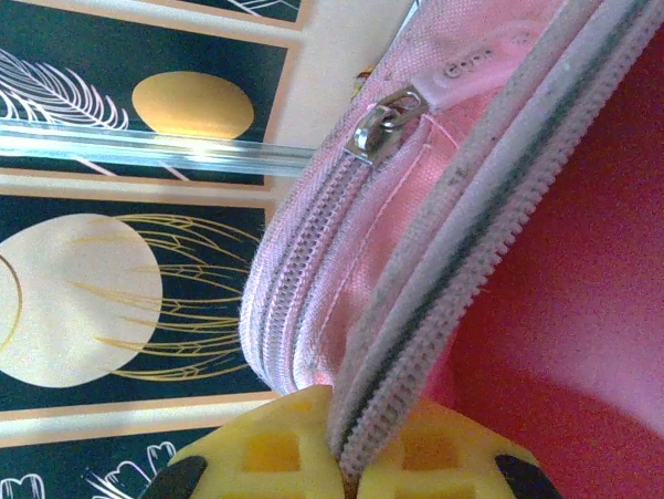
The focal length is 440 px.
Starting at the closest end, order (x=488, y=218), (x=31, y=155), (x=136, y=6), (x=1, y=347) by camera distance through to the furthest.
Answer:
(x=488, y=218), (x=136, y=6), (x=1, y=347), (x=31, y=155)

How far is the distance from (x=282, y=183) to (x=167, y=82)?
0.255 m

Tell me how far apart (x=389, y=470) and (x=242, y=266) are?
675 millimetres

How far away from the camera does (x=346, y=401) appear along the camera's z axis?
0.228 ft

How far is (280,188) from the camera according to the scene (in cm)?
79.0

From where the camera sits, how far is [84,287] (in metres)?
0.636

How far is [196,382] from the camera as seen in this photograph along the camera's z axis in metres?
0.634

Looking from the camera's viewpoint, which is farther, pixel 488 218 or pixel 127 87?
pixel 127 87

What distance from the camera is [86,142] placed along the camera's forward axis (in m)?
0.692

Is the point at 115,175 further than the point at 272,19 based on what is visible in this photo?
Yes

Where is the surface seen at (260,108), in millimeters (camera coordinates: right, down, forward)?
(-113, -222, 690)

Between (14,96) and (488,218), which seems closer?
(488,218)

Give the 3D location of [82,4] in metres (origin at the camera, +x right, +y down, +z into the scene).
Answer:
(-0.287, -0.281, 0.501)

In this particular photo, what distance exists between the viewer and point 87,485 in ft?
1.811

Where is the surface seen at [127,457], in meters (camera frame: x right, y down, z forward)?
(-0.271, 0.275, 0.576)

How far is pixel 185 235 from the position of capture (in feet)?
2.322

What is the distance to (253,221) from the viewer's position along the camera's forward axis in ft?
2.465

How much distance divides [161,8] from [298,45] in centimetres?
17.1

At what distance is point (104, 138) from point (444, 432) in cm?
76.6

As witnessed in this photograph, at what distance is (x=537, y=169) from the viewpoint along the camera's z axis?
0.218 feet

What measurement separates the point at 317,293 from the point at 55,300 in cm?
64.9

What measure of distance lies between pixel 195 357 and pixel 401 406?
63.4 cm

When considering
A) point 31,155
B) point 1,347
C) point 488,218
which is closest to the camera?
point 488,218
